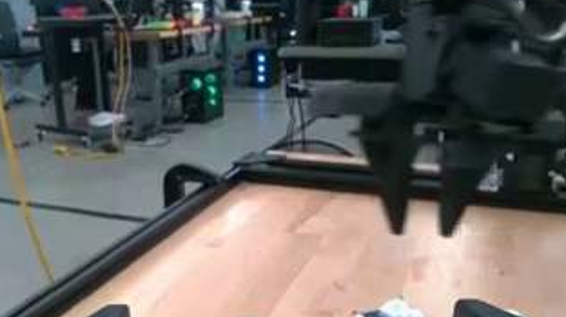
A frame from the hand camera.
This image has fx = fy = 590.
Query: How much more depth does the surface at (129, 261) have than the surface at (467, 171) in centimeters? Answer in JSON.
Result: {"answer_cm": 12.2}
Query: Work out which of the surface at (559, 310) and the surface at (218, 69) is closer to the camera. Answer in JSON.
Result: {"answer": "surface at (559, 310)"}
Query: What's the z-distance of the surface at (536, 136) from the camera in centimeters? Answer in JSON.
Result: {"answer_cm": 41.0}
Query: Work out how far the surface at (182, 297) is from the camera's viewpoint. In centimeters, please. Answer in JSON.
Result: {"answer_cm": 48.3}
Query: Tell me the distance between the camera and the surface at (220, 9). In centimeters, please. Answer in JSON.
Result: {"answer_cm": 496.6}
